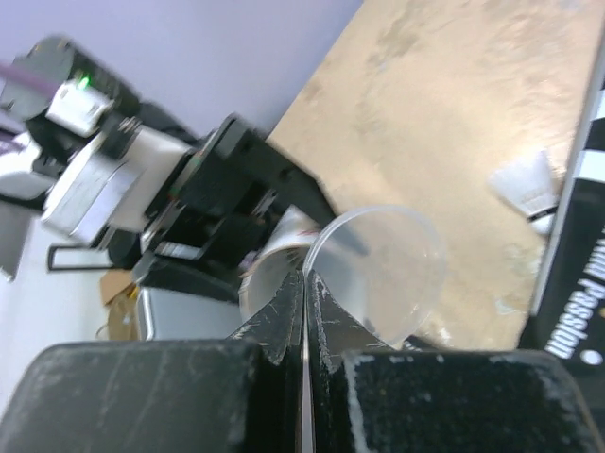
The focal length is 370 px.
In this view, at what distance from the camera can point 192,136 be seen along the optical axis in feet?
0.88

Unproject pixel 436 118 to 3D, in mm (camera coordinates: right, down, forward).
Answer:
(167, -151, 489)

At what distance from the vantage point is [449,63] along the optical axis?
49.7 centimetres

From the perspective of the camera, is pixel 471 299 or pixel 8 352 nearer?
pixel 471 299

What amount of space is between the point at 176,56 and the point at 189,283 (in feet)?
1.78

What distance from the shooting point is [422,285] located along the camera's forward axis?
0.17 meters

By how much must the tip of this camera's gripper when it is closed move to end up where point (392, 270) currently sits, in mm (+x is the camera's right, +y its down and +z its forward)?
(39, -1, 19)

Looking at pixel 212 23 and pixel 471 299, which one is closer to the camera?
pixel 471 299

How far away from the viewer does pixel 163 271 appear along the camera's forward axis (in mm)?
223

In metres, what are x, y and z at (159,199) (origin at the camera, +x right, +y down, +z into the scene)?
(-0.091, -0.020, 0.223)

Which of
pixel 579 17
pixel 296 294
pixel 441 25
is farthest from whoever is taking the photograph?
pixel 441 25

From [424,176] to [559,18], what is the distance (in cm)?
22.1

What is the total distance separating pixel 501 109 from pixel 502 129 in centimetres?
2.6

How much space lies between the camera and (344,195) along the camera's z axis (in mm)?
575

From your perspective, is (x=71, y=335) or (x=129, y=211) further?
(x=71, y=335)

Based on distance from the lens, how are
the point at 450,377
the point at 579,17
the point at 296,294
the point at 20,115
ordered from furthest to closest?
the point at 579,17
the point at 20,115
the point at 296,294
the point at 450,377

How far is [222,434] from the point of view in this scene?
0.03 m

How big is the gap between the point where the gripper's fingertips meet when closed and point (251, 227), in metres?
0.14

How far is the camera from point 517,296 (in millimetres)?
368

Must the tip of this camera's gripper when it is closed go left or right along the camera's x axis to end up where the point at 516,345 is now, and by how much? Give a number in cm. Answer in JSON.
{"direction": "right", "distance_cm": 2.1}

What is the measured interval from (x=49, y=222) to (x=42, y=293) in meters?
2.79

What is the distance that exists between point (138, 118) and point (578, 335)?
374mm

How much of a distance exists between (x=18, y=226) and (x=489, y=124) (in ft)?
4.17

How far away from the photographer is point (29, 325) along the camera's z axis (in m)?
2.23

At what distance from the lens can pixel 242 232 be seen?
27.8cm

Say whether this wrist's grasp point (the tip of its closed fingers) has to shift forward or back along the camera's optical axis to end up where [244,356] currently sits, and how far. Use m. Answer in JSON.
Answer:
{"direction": "back", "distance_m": 0.115}

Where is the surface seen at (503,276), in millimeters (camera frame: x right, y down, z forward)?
(200, 45, 382)
